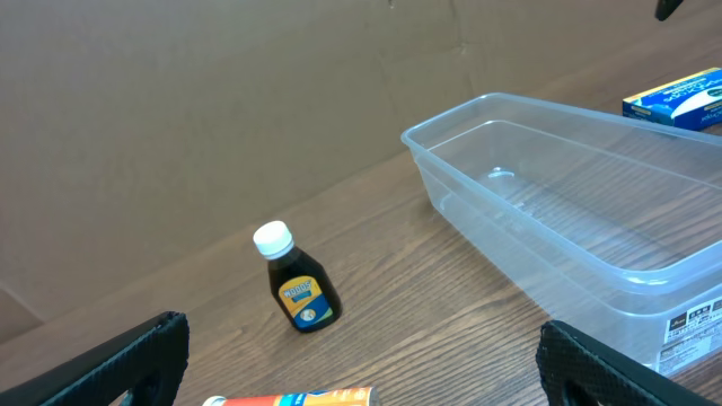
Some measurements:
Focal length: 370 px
Q1. gripper aperture needed for the bottle seen at (305,293)?
A1. ~48mm.

Q2. depth of the container seen at (578,190)
A2. ~365mm.

Q3. Give me the depth of the bottle seen at (305,293).
A3. ~326mm.

